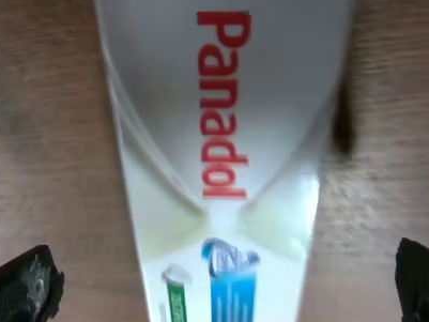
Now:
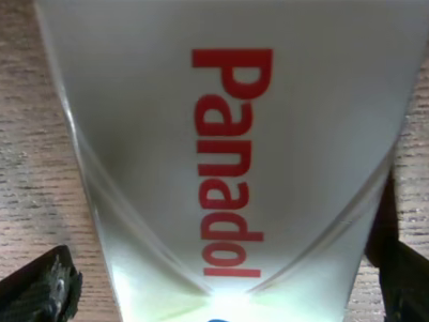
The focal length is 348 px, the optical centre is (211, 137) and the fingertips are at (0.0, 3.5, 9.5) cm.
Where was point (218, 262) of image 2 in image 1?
[214, 184]
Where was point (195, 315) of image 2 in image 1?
[195, 234]
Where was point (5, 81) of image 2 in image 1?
[47, 51]
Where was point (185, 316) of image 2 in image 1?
[188, 236]
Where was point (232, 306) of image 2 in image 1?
[225, 225]
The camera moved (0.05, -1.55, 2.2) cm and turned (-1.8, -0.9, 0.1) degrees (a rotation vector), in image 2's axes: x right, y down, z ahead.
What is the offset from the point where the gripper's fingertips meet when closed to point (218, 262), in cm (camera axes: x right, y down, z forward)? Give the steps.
Same point in image 1: (214, 184)
Lens distortion: small
Corrected for the turn = (214, 184) rotated by (1.8, 0.9, -0.1) degrees = (220, 173)
Disparity in y = 173 - 262 = -89 px
Pixels from centre = 173 - 137 = 36 px
Depth = (focal length * move down - pixels from centre * move ahead) / disparity = (348 * (-1.55) - 36 * 2.2) / (-89) = (-539.4 - 79.2) / (-89) = -618.6 / (-89) = 7.0 cm
Right of the camera = (x - centre x) * depth / focal length = (218 - 211) * 7.0 / 348 = 0.1 cm
Down from the camera = (y - centre y) * depth / focal length = (262 - 137) * 7.0 / 348 = 2.5 cm
From the fingertips = (right, down, depth) - fingertips = (0.1, 2.5, 7.0) - (0.0, 3.5, 9.5) = (0.1, -1.0, -2.5) cm
Is that point where the fingertips would close? no
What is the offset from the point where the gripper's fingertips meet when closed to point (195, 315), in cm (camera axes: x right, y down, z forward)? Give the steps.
Same point in image 1: (195, 234)
Lens distortion: small
Corrected for the turn = (195, 234) rotated by (1.8, 0.9, -0.1) degrees = (201, 222)
Disparity in y = 222 - 315 = -93 px
Pixels from centre = 222 - 137 = 85 px
Depth = (focal length * move down - pixels from centre * move ahead) / disparity = (348 * (-1.55) - 85 * 2.2) / (-93) = (-539.4 - 187) / (-93) = -726.4 / (-93) = 7.8 cm
Right of the camera = (x - centre x) * depth / focal length = (195 - 211) * 7.8 / 348 = -0.4 cm
Down from the camera = (y - centre y) * depth / focal length = (315 - 137) * 7.8 / 348 = 4.0 cm
From the fingertips = (right, down, depth) - fingertips = (-0.4, 4.0, 7.8) - (0.0, 3.5, 9.5) = (-0.4, 0.5, -1.7) cm
Is that point where the fingertips would close? yes
